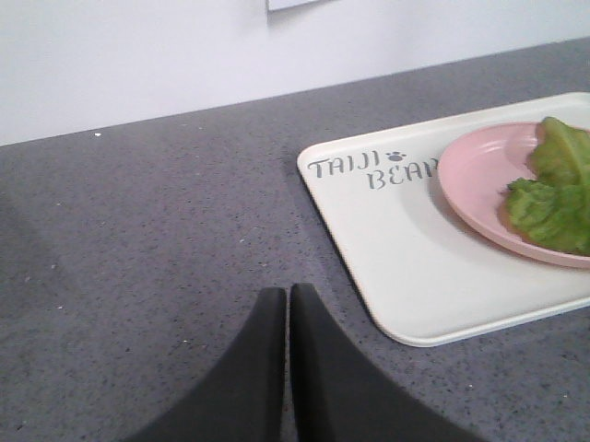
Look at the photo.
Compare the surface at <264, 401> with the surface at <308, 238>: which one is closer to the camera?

the surface at <264, 401>

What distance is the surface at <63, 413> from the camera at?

29.8 centimeters

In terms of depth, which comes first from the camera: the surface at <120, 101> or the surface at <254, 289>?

the surface at <254, 289>

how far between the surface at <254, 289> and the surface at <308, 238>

7.3 centimeters

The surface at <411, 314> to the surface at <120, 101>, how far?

45.1 centimeters

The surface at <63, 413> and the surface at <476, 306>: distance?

29.3 centimeters

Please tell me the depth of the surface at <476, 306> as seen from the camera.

33.7 centimeters

